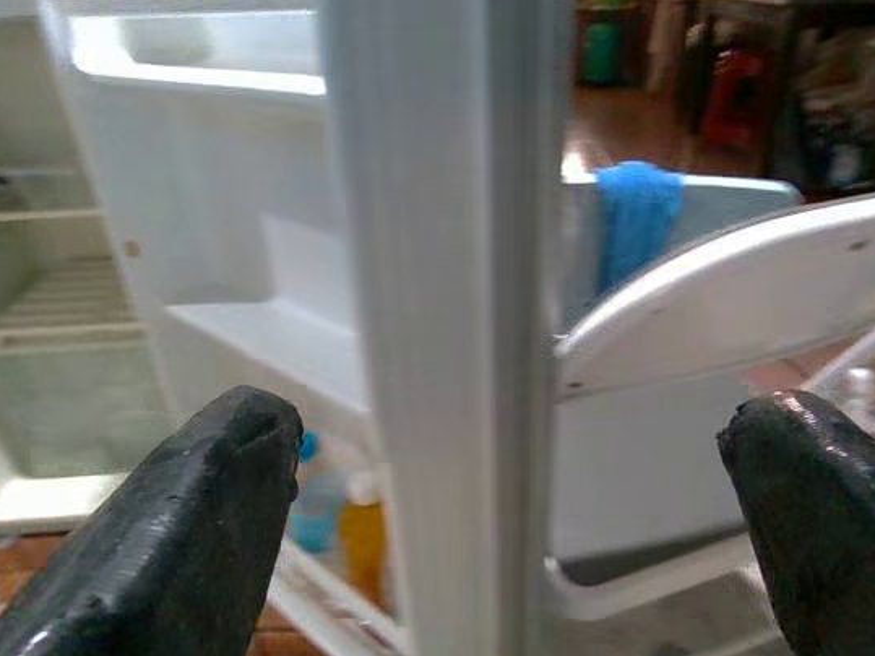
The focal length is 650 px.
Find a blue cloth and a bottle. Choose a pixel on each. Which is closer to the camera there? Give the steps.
Blue cloth: at (642, 197), depth ≈ 78.4 cm
Bottle: at (362, 530), depth ≈ 55.5 cm
Comparison: 55.5 < 78.4
Answer: bottle
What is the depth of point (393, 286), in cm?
34.0
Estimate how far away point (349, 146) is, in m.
0.296
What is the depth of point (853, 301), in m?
0.444
